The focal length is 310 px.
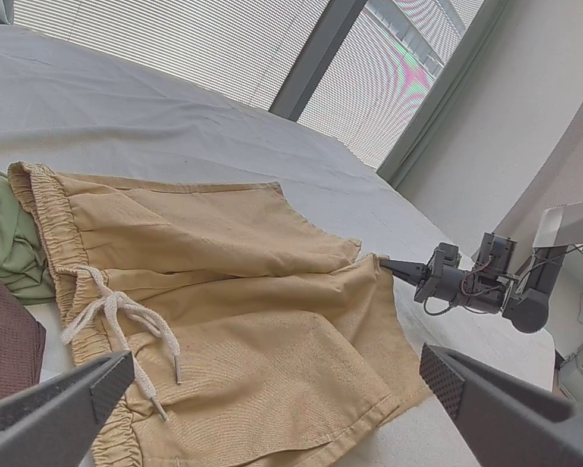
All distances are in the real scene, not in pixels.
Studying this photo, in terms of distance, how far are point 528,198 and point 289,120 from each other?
1.782 metres

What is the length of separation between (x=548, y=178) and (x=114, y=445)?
2.773 meters

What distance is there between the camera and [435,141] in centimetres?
200.0

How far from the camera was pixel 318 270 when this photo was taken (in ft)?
1.348

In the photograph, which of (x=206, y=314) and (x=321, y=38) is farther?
(x=321, y=38)

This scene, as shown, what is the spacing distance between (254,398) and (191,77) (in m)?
1.283

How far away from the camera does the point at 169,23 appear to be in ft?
3.146

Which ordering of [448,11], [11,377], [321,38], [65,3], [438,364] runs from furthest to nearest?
[448,11] > [321,38] > [65,3] > [11,377] > [438,364]

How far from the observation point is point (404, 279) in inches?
19.31

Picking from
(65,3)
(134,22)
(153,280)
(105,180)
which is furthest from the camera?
(134,22)

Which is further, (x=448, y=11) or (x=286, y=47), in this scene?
(x=448, y=11)

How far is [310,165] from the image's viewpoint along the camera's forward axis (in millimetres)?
952

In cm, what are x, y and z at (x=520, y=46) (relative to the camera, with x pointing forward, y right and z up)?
(156.2, 156.9, 119.6)

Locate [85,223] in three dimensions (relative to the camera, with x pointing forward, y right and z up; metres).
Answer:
(0.226, -0.172, 0.005)

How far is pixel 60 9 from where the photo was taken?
69.7 centimetres

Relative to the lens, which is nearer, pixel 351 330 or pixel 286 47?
pixel 351 330

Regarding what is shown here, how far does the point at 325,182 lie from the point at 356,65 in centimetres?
99.9

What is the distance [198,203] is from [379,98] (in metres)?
1.667

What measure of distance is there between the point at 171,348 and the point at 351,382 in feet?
0.582

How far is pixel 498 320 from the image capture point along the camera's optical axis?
2.374 feet

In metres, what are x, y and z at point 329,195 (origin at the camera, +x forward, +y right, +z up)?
(0.811, 0.102, 0.099)

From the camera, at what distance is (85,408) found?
2.47 inches

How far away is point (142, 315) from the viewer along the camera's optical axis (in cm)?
23.2
